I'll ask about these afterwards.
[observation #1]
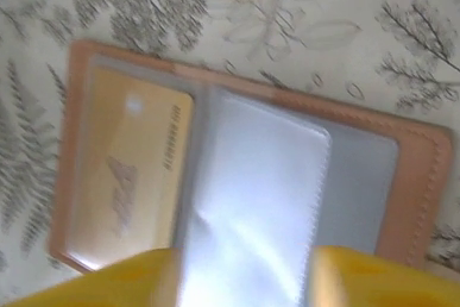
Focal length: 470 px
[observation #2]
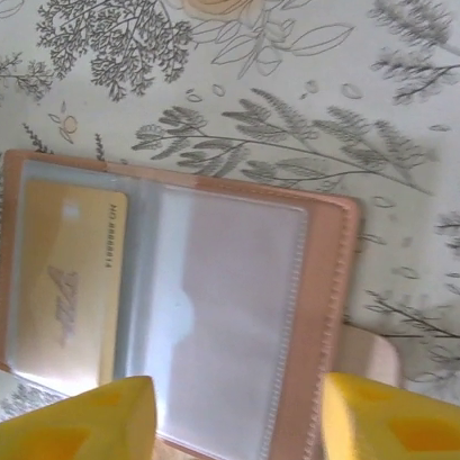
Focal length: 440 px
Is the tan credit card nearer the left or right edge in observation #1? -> left
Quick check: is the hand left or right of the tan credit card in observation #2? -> right
